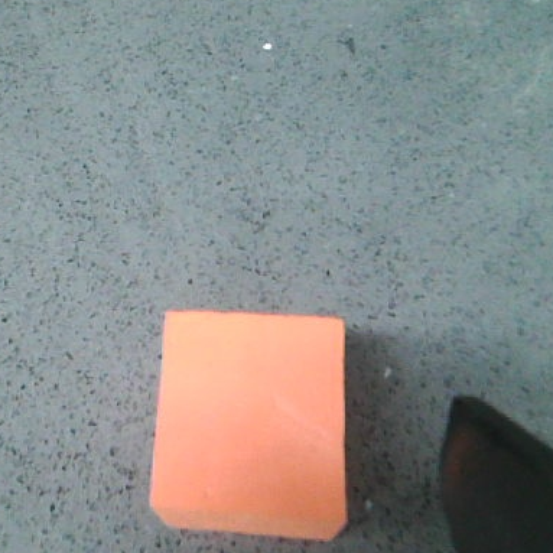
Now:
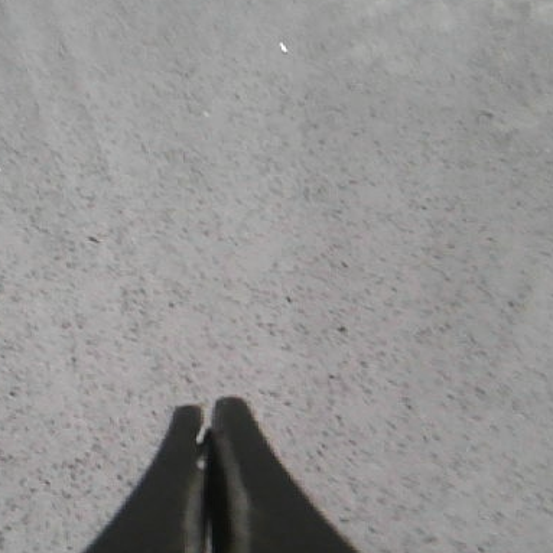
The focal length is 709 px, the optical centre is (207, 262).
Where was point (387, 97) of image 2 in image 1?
[539, 292]
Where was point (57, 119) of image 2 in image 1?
[82, 301]
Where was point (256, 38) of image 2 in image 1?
[353, 147]
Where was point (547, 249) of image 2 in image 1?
out of view
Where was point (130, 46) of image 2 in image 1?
[179, 154]
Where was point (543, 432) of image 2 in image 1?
out of view
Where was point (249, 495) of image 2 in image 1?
on the gripper
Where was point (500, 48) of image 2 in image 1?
out of view
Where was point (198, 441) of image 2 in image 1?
on the gripper
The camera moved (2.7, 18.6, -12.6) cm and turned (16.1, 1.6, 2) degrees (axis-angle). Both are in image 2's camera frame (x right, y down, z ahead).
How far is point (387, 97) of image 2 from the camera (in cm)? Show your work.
Match in image 1: (539, 292)
Lens distortion: small
With the camera's turn undone = (539, 292) rotated by (-16.1, -1.6, -2) degrees = (536, 486)
Parallax in y = 486 − 97 = 389 px
Pixels from centre = 486 − 262 = 224 px
Depth = (focal length × move down − pixels from centre × move ahead) ÷ parallax = (709 × 18.6 − 224 × (-12.6)) ÷ 389 = (13187.4 − (-2822.4)) ÷ 389 = 16009.8 ÷ 389 = 41.2 cm
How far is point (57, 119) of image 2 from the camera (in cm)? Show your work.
Match in image 1: (82, 301)
Lens distortion: small
With the camera's turn undone = (82, 301) rotated by (-16.1, -1.6, -2) degrees = (59, 516)
Parallax in y = 516 − 119 = 397 px
Pixels from centre = 516 − 262 = 254 px
Depth = (focal length × move down − pixels from centre × move ahead) ÷ parallax = (709 × 18.6 − 254 × (-12.6)) ÷ 397 = (13187.4 − (-3200.4)) ÷ 397 = 16387.8 ÷ 397 = 41.3 cm
